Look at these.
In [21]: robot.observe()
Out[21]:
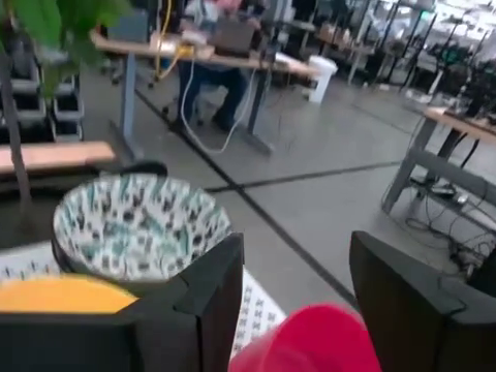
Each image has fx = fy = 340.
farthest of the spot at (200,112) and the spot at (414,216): the spot at (200,112)
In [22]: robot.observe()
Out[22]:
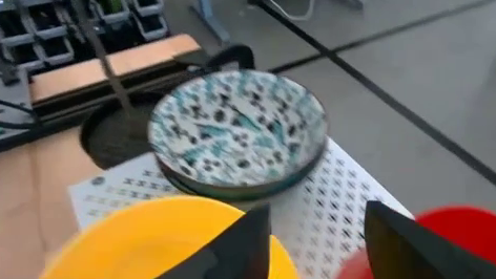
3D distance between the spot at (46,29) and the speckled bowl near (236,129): 206 cm
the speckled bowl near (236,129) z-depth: 29 cm
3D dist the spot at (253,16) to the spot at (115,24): 104 cm
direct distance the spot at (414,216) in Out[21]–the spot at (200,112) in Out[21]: 220 cm
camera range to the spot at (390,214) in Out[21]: 253 cm
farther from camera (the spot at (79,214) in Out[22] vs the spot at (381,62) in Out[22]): the spot at (381,62) in Out[22]
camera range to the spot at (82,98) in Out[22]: 60 cm
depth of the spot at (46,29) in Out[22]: 195 cm
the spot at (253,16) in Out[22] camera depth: 270 cm
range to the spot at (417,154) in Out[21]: 233 cm
